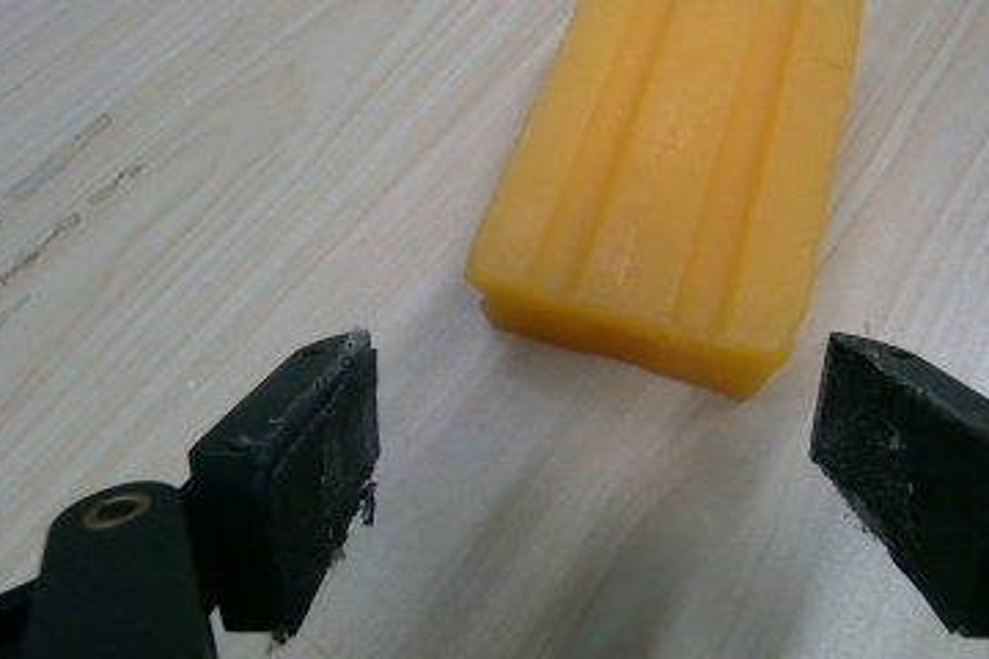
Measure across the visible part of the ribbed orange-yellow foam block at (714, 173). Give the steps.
Real size ≈ 6.8 cm
Opposite edges: (529, 120), (825, 206)
Apparent size = √((825 - 529)² + (206 - 120)²) = 308 px
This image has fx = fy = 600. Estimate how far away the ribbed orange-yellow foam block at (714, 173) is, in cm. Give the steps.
Depth = focal length · real size / apparent size = 600 · 6.8 / 308 = 13.2 cm
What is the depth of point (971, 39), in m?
0.18
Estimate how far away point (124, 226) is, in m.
0.18
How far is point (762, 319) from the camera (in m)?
0.12
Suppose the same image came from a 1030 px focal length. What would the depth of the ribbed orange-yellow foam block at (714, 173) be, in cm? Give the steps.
Depth = focal length · real size / apparent size = 1030 · 6.8 / 308 = 22.7 cm
